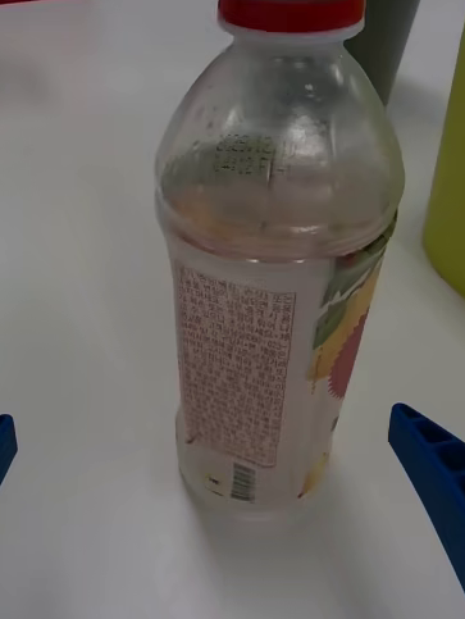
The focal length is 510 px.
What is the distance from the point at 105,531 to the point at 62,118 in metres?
0.42

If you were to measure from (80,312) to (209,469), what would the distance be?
0.14m

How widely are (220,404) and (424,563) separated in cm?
11.2

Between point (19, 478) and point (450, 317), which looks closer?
point (19, 478)

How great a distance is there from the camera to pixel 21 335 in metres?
0.28

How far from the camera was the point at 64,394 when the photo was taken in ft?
0.82

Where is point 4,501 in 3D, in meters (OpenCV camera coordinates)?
(-0.095, 0.081, 0.208)

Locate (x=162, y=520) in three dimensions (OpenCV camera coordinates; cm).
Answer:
(-2.9, 8.7, 21.0)

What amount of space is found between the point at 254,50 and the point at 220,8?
0.01 metres

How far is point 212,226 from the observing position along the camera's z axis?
0.400ft

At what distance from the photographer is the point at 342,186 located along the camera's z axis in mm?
115

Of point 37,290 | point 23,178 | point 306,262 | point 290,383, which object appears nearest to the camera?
point 306,262

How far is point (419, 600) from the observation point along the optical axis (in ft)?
0.65

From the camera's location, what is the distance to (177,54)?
0.65 metres

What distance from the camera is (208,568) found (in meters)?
0.20

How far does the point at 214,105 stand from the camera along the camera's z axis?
11.5 centimetres

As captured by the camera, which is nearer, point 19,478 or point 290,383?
point 290,383

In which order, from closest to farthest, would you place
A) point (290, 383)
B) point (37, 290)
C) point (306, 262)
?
point (306, 262)
point (290, 383)
point (37, 290)

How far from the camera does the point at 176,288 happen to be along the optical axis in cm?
14.9

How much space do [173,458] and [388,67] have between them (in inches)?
16.01

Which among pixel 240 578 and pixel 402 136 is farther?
pixel 402 136

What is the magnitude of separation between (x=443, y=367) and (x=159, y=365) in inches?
6.02

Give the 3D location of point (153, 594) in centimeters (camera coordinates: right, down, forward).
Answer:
(-3.0, 10.6, 19.0)
